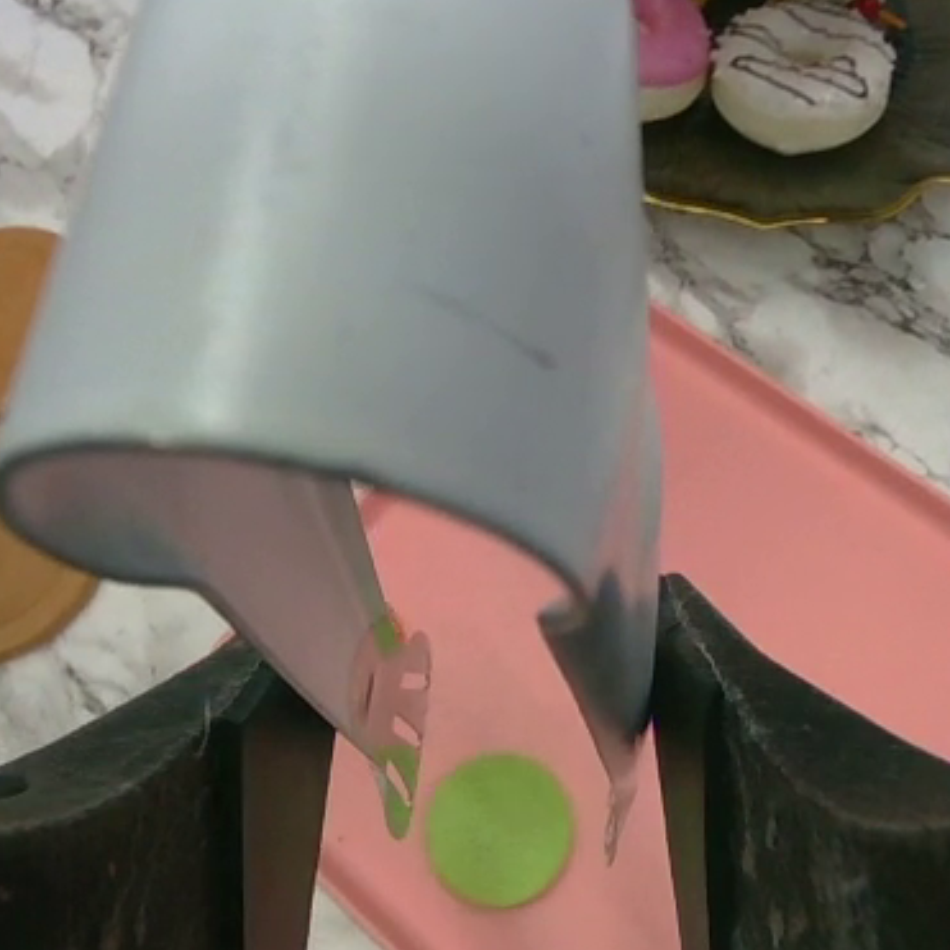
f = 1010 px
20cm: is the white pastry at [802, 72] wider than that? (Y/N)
N
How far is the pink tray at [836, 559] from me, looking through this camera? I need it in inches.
~13.2in
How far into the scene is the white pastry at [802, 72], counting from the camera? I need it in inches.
~14.8in
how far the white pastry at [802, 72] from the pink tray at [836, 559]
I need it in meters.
~0.184m
